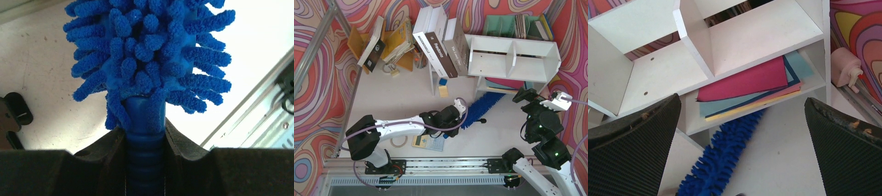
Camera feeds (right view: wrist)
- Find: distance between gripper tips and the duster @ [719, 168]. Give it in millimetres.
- 298 mm
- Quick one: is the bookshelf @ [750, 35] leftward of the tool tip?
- No
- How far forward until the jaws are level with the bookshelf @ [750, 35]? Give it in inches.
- 8.1 in
